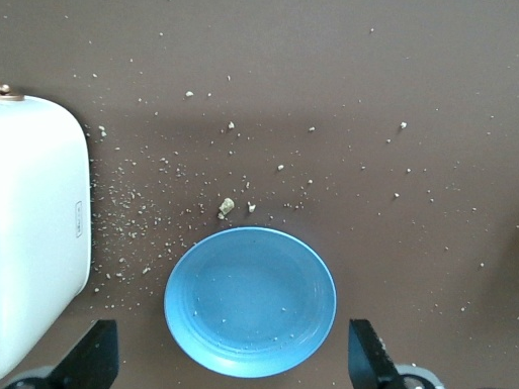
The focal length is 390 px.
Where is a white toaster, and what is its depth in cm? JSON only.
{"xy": [4, 225], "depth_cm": 28.1}
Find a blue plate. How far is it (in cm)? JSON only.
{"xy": [251, 302], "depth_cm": 47.1}
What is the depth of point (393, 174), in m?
0.438
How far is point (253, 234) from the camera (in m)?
0.432
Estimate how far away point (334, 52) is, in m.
0.401
